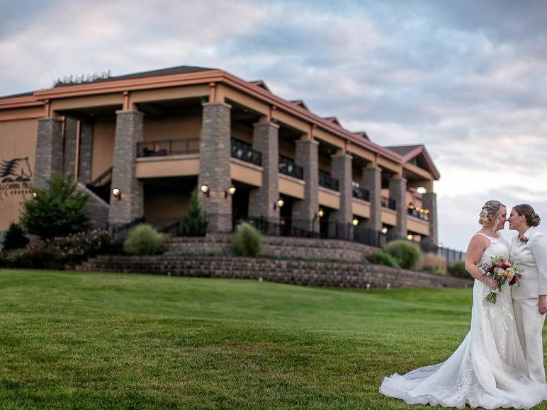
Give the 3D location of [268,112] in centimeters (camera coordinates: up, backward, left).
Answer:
(520, -3862, 26)

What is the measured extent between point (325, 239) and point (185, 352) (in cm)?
2582

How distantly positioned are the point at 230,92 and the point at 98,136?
10042 mm

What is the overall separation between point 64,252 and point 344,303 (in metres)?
14.2

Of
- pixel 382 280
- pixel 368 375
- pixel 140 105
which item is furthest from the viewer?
pixel 140 105

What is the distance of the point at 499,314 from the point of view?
8113 millimetres

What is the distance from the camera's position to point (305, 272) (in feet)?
97.1

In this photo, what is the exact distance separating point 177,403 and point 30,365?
2.56 m

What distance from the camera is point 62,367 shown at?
29.9 ft

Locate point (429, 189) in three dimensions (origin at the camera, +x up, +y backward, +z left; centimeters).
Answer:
(137, -5958, -1364)

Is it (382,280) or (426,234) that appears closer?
(382,280)

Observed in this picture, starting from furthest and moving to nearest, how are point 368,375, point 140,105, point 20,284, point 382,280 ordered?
point 140,105, point 382,280, point 20,284, point 368,375

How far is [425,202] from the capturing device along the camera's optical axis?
59087mm

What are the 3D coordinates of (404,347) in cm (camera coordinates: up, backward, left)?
(-233, -1113, -215)

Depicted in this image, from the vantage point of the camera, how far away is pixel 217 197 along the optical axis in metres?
34.0

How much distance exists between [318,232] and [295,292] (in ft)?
55.4

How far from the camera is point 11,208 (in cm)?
4052

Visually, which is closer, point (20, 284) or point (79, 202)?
point (20, 284)

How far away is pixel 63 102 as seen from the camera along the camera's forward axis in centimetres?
3899

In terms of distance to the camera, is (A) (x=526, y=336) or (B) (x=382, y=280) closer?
(A) (x=526, y=336)

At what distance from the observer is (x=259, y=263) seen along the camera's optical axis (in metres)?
29.4

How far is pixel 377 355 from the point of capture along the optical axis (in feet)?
34.5

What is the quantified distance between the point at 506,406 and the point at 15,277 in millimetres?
16693
